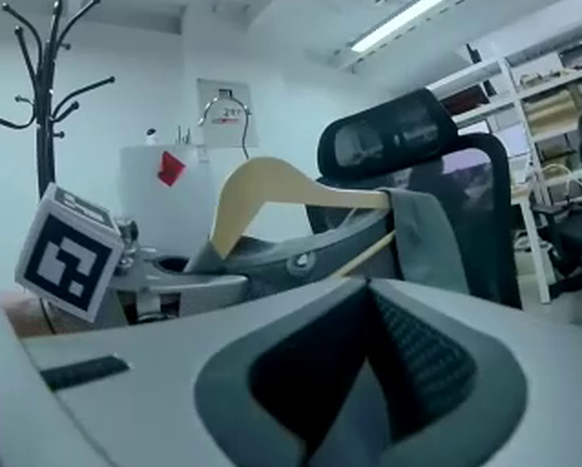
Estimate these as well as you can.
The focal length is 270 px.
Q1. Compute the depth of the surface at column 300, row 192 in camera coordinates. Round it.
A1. Maybe 28 cm.

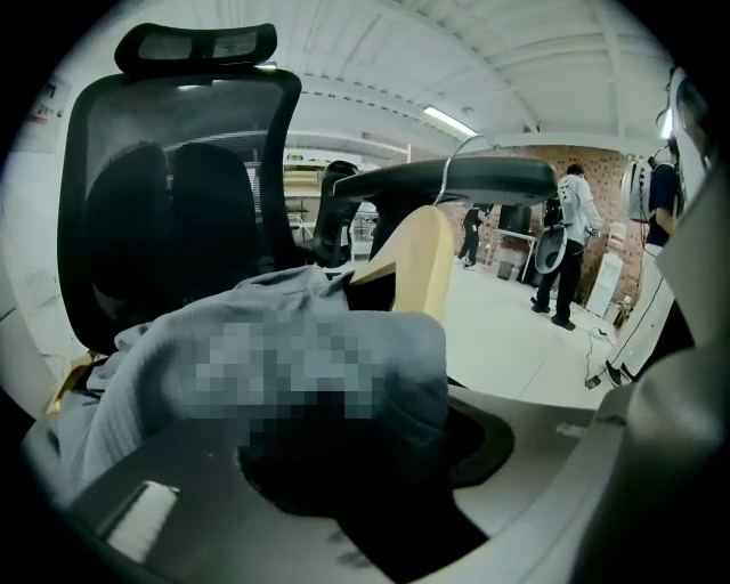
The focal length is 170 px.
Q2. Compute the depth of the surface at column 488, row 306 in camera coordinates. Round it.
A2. Maybe 145 cm.

